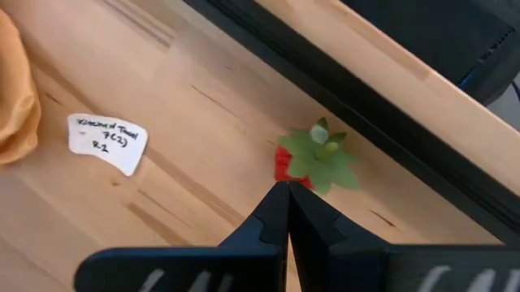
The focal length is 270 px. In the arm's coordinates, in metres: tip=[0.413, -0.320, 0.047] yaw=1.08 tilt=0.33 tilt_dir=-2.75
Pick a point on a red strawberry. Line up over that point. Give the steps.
Red strawberry: pixel (313, 158)
Spot straight below the gripper: (303, 169)
Offset right in the picture ≈ 0.005 m
Offset up in the picture ≈ 0.006 m
Picture right, in the arm's axes = (cos(yaw), sin(yaw)) = (cos(1.08), sin(1.08)) = (0.471, 0.882)
Picture up, in the arm's axes = (-sin(yaw), cos(yaw)) = (-0.882, 0.471)
Move = offset right × picture right + offset up × picture up = 0.005 × (0.471, 0.882) + 0.006 × (-0.882, 0.471) = (-0.003, 0.007) m
New position = tip + move = (0.413, -0.320) + (-0.003, 0.007) = (0.410, -0.313) m
Distance to move = √((-0.003)² + 0.007²) = 0.008 m
Lined up before moving (within 0.02 m)? 0.008 < 0.02, so yes
